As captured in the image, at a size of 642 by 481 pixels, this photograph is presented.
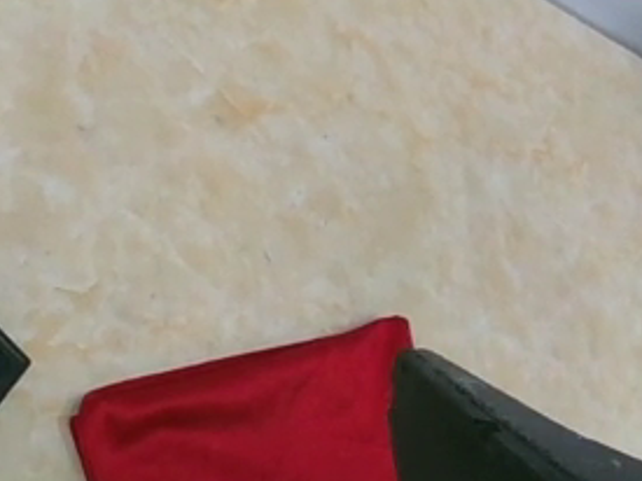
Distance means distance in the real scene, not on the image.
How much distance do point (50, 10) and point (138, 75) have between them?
61mm

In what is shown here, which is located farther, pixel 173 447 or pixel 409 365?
pixel 173 447

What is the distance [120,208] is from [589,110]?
526 mm

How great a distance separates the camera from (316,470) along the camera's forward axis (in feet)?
1.764

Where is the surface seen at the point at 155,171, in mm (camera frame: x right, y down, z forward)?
(-89, -37, 535)

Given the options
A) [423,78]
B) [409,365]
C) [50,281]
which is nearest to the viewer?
[409,365]

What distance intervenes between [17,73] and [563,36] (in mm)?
574

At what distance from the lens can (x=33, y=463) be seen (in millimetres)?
423

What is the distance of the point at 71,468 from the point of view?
436 mm

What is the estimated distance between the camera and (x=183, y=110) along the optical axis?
0.565 metres

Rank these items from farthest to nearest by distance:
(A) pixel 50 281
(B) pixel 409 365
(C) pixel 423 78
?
1. (C) pixel 423 78
2. (A) pixel 50 281
3. (B) pixel 409 365

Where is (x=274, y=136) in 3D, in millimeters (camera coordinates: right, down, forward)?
(-30, -62, 615)

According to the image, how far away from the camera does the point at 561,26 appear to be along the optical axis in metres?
0.937

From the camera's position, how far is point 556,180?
0.831m

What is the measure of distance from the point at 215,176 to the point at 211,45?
8.9cm

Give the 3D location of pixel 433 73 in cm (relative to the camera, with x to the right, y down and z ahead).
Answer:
(7.6, -12.1, 76.6)

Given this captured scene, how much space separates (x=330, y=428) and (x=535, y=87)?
413mm

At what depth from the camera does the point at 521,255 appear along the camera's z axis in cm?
75.8

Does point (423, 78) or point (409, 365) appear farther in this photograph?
point (423, 78)

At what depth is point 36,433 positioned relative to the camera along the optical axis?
0.429 metres

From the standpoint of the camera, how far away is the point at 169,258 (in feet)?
1.709

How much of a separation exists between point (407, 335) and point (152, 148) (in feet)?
0.642

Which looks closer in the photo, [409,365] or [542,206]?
[409,365]
